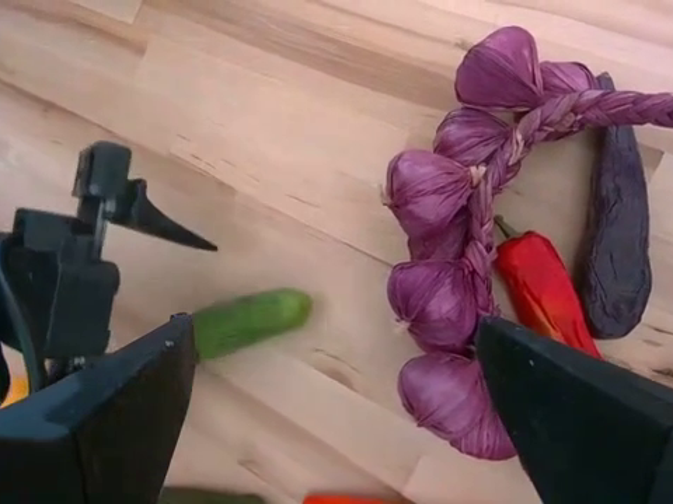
Next, the distance between the surface at column 403, row 242 and the dark eggplant at column 620, row 240.
A. 23.7 centimeters B. 12.9 centimeters
B
Next, the distance between the red pepper at column 543, row 286 and the surface at column 248, row 95.
A. 105.3 centimeters B. 25.7 centimeters C. 12.7 centimeters D. 52.0 centimeters
B
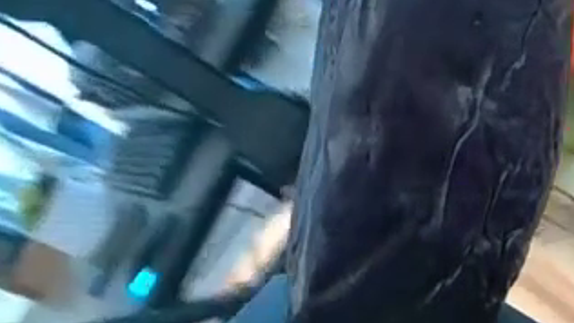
Next, the distance between the surface at column 48, row 6 and the dark eggplant at column 440, row 138.
A. 48.1 centimeters B. 24.0 centimeters
A
Next, the distance between the surface at column 218, row 262 and the surface at column 282, row 77.
A. 31.0 centimeters B. 52.2 centimeters
A
